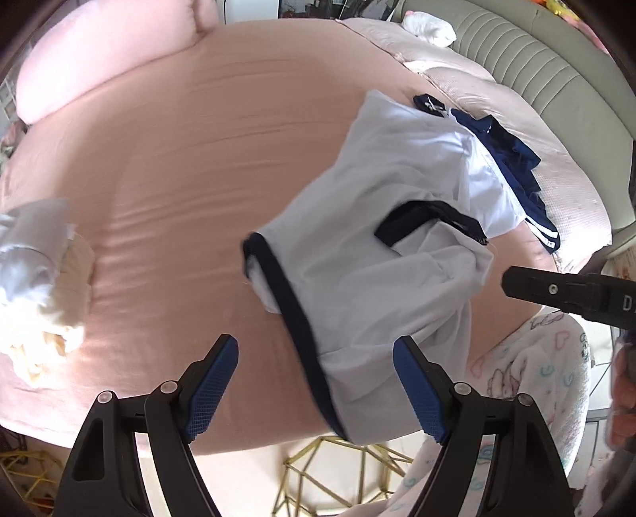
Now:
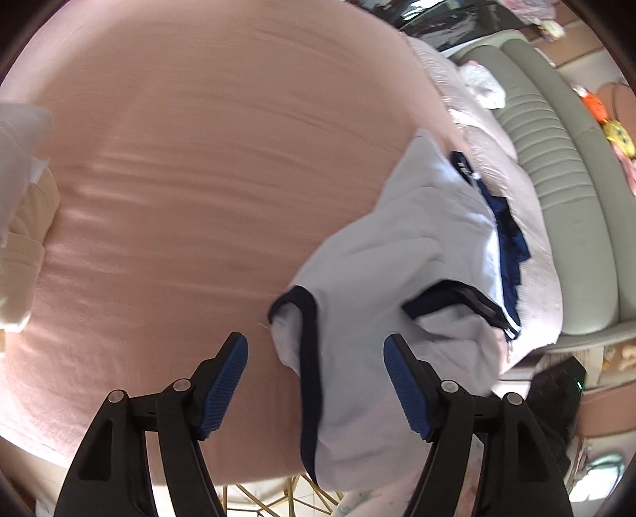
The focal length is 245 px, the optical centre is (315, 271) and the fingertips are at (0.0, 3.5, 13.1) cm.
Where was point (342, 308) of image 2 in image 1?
[308, 248]
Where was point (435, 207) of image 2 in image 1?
[396, 146]
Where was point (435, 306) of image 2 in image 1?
[409, 228]
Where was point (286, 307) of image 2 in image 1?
[251, 260]
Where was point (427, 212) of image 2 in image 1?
[387, 153]
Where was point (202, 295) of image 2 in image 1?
[202, 278]
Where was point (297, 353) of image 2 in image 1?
[273, 297]
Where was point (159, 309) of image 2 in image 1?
[174, 297]
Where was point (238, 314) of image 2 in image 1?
[231, 285]
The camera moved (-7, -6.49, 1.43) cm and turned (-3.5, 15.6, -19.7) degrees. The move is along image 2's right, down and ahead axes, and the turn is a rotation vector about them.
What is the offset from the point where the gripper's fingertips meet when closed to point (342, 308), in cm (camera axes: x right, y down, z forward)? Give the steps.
In image 1: (308, 248)
Lens distortion: small
Corrected for the turn = (308, 248) rotated by (3.5, -15.6, 19.7) degrees = (251, 219)
Parallax in x = 251 − 342 = -91 px
Pixels from centre = 251 − 315 = -64 px
Depth = (focal length × move right − pixels from centre × move ahead) / parallax = (245 × (-7) − (-64) × 1.43) / (-91) = (-1715 − (-91.52)) / (-91) = -1623.48 / (-91) = 17.8 cm
Right of the camera = (x − centre x) × depth / focal length = (342 − 315) × 17.8 / 245 = 2.0 cm
Down from the camera = (y − centre y) × depth / focal length = (308 − 271) × 17.8 / 245 = 2.7 cm
Offset = (right, down, depth) − fingertips = (2.0, 2.7, 17.8) − (0.0, 3.5, 13.1) = (2.0, -0.8, 4.7) cm
If I closed now, would that point be between the fingertips? no
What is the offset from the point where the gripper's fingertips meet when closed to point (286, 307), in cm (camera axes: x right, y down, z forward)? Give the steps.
In image 1: (251, 260)
Lens distortion: small
Corrected for the turn = (251, 260) rotated by (3.5, -15.6, 19.7) degrees = (184, 207)
Parallax in x = 184 − 286 = -102 px
Pixels from centre = 184 − 315 = -131 px
Depth = (focal length × move right − pixels from centre × move ahead) / parallax = (245 × (-7) − (-131) × 1.43) / (-102) = (-1715 − (-187.33)) / (-102) = -1527.67 / (-102) = 15.0 cm
Right of the camera = (x − centre x) × depth / focal length = (286 − 315) × 15.0 / 245 = -1.8 cm
Down from the camera = (y − centre y) × depth / focal length = (307 − 271) × 15.0 / 245 = 2.2 cm
Offset = (right, down, depth) − fingertips = (-1.8, 2.2, 15.0) − (0.0, 3.5, 13.1) = (-1.8, -1.3, 1.9) cm
If I closed now, would that point be between the fingertips? no
